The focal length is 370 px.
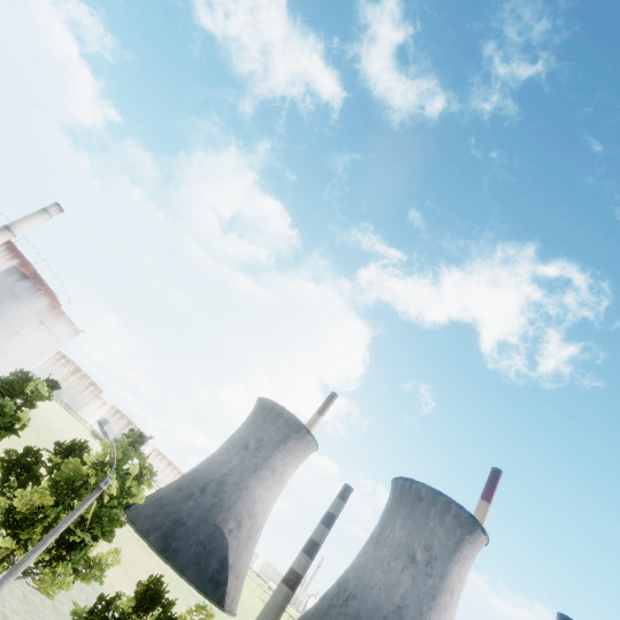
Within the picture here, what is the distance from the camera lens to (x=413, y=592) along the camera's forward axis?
69.9 m

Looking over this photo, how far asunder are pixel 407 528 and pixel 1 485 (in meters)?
78.3

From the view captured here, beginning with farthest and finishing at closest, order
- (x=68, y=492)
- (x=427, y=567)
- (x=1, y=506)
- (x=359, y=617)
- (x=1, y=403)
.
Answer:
(x=427, y=567), (x=359, y=617), (x=1, y=403), (x=68, y=492), (x=1, y=506)

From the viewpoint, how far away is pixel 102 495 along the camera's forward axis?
19.2 metres

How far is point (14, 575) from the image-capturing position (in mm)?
13154

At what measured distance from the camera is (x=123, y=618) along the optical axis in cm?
1670

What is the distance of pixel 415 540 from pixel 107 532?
236 feet

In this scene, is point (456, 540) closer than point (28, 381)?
No

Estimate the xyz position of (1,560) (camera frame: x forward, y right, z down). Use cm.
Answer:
(1622, -1274, 1049)

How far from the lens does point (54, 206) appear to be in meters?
51.8

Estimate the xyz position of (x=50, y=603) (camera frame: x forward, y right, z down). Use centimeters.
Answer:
(2809, -1873, 2142)

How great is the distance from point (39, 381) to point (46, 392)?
3.24 ft

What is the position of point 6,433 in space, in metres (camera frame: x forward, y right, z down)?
(26.61, -20.59, 8.46)

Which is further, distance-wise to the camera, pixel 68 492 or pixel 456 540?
pixel 456 540

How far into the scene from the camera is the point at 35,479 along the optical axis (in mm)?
22674

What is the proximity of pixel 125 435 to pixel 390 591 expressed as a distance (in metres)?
73.6

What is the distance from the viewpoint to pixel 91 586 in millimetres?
37066

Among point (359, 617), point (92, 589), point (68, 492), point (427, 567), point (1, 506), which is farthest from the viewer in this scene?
point (427, 567)

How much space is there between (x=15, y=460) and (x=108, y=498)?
8216 mm

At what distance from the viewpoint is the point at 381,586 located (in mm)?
71271

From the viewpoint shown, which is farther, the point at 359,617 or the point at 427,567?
the point at 427,567

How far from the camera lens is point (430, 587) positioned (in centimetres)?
7094

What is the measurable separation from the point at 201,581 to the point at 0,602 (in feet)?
232
